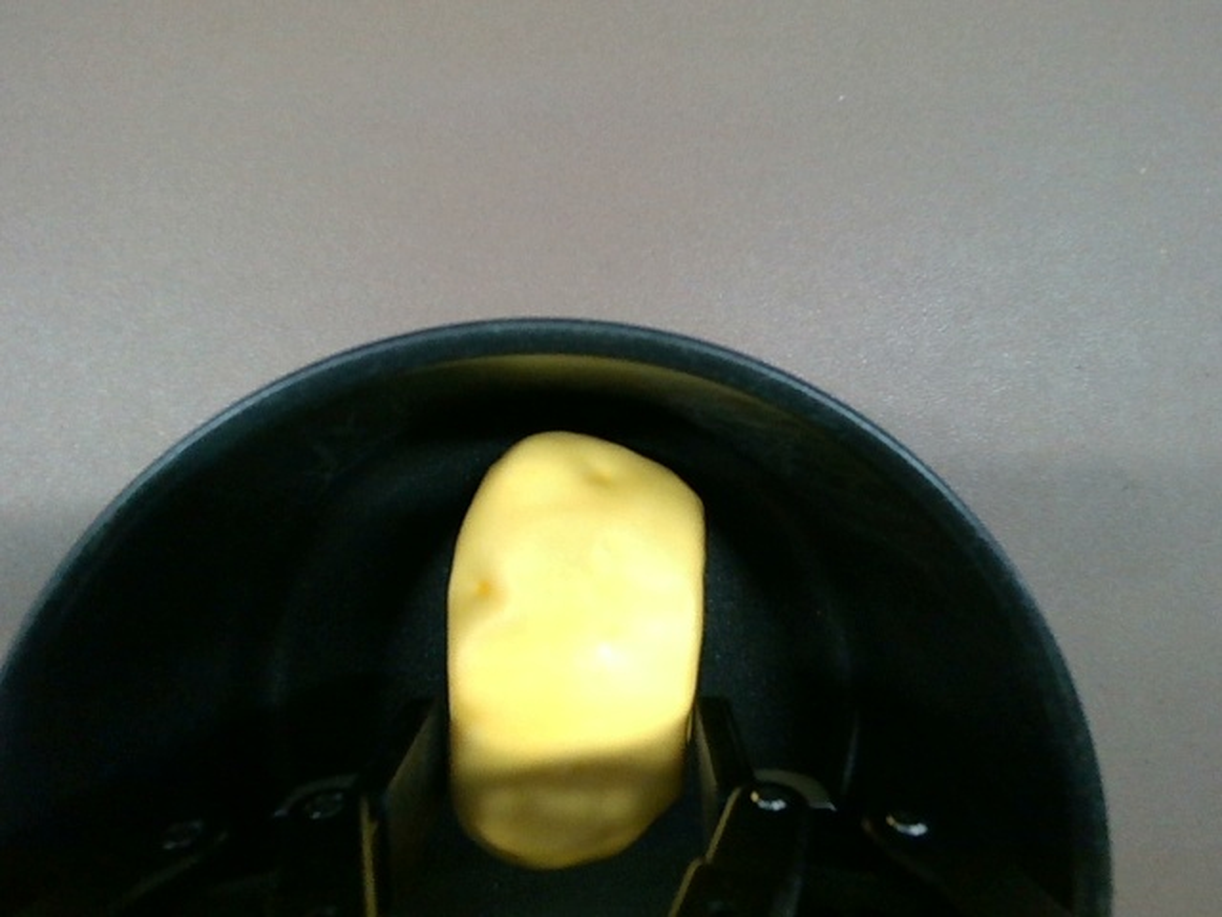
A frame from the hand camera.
will need to grip the potato, how wide is it
I need it in mm.
=> 47
Please, the length of the potato (mm)?
=> 81
How far from the camera would you say the potato is (mm)?
=> 135
